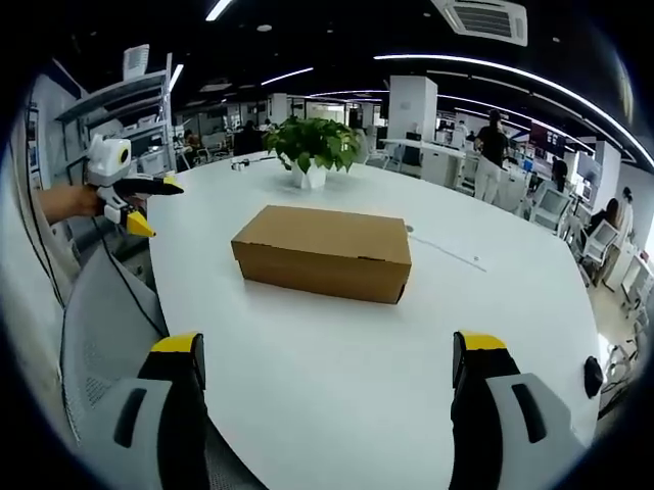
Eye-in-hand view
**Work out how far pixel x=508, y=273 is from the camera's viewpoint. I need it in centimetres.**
The depth of pixel x=508, y=273 is 39.8 centimetres.

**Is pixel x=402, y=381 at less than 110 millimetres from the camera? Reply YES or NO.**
NO

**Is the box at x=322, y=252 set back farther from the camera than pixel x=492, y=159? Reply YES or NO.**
NO

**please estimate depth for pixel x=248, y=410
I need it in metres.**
The depth of pixel x=248, y=410 is 0.190 metres.

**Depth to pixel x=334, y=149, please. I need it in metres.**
In camera coordinates, pixel x=334, y=149 has a depth of 0.702 metres.

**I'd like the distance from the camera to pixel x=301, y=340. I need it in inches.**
Pixel x=301, y=340 appears at a camera distance of 11.4 inches.

